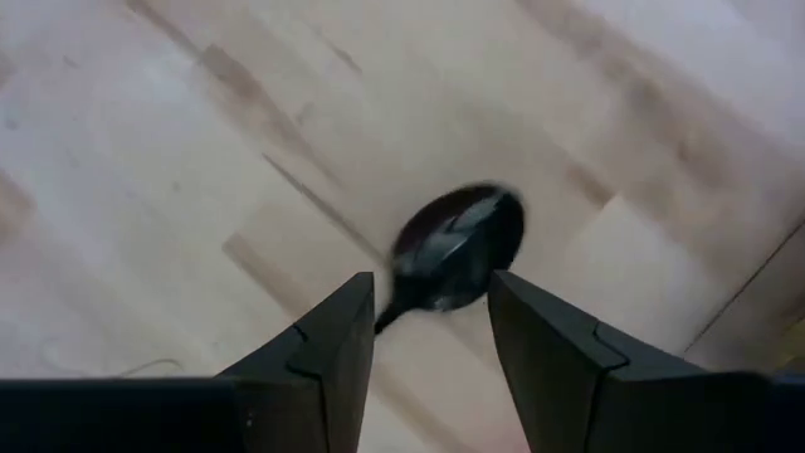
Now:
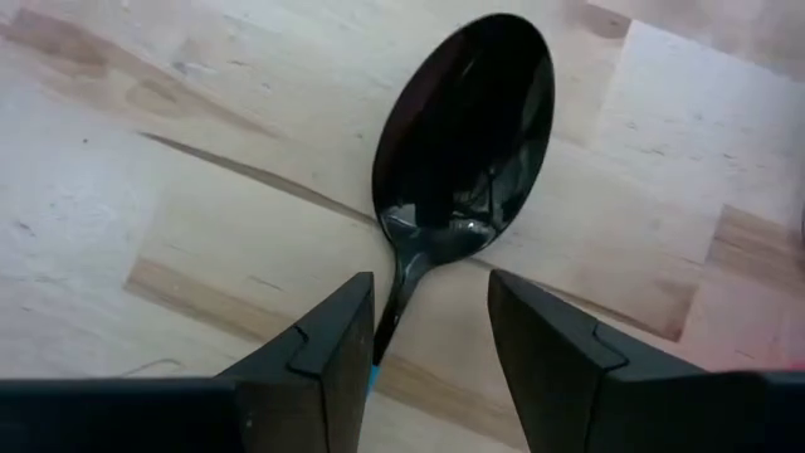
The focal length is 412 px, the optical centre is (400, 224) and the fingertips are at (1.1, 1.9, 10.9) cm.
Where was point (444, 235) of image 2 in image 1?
[432, 276]
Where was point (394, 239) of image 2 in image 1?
[396, 276]
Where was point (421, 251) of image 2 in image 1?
[413, 284]
